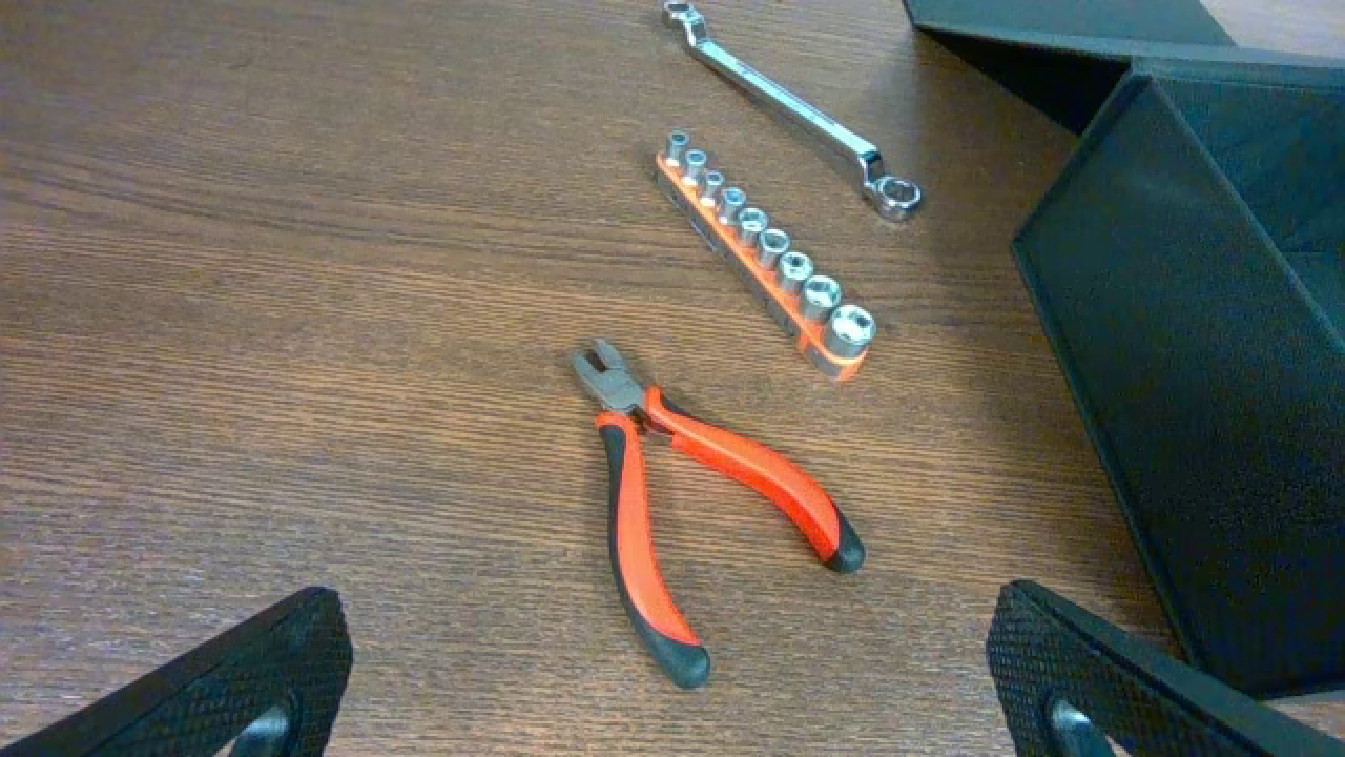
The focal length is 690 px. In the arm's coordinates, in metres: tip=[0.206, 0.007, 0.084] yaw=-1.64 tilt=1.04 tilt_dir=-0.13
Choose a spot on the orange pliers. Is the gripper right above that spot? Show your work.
Orange pliers: at (753, 463)
Going straight down, the gripper lands at: (628, 716)
Error right in the picture ≈ 0.033 m
Error up in the picture ≈ 0.068 m
Picture right, in the arm's axes = (cos(yaw), sin(yaw)) = (cos(-1.64), sin(-1.64)) = (-0.069, -0.998)
Picture up, in the arm's axes = (-sin(yaw), cos(yaw)) = (0.998, -0.069)
Move = error right × picture right + error up × picture up = 0.033 × (-0.069, -0.998) + 0.068 × (0.998, -0.069) = (0.066, -0.038) m
New position = tip + move = (0.206, 0.007) + (0.066, -0.038) = (0.272, -0.031) m
Length of the move = √(0.066² + (-0.038)²) = 0.076 m
Lined up (within 0.02 m)? 0.076 ≥ 0.02, so no
